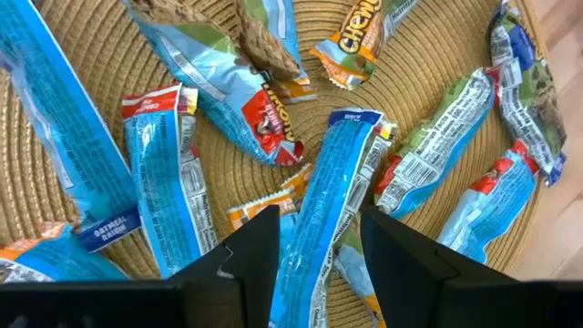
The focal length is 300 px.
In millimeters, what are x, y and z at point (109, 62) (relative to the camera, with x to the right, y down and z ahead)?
(-92, -52, 146)

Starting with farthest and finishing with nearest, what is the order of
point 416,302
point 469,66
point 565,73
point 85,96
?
point 565,73 > point 469,66 > point 85,96 > point 416,302

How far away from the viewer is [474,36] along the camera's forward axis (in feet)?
0.64

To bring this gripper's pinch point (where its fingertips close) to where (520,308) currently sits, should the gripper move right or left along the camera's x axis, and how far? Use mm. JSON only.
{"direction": "right", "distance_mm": 21}

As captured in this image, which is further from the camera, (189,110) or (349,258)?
(349,258)

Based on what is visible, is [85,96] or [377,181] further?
[377,181]

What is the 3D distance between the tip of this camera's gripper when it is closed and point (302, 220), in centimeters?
4.0

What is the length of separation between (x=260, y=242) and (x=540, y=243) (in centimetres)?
27.8

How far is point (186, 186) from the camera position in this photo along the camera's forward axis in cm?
15.2

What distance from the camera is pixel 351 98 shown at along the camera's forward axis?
0.18 metres

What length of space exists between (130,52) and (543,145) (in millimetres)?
264

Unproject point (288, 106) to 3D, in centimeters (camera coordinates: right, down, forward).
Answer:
(-0.3, -3.5, 17.1)

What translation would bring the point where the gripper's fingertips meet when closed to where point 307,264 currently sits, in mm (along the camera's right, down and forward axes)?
(-4, 28, 33)

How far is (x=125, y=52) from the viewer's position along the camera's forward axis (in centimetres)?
14.6

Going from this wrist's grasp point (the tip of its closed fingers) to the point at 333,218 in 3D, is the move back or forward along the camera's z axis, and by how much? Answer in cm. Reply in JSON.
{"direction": "forward", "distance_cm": 3.4}

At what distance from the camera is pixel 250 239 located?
3.01 inches

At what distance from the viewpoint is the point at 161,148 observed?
0.14m

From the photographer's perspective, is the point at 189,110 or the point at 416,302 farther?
the point at 189,110

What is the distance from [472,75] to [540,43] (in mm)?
83

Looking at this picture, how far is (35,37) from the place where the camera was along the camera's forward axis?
11.5cm

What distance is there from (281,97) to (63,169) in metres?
0.11

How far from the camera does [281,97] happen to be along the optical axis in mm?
160

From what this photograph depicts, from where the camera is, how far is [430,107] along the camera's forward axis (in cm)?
19.5

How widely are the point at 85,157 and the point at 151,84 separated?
4.9 cm

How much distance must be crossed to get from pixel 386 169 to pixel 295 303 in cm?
9.6

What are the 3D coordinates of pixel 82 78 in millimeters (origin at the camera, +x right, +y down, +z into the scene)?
(-104, -43, 143)

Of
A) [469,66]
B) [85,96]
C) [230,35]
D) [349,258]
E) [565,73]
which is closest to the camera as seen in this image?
[85,96]
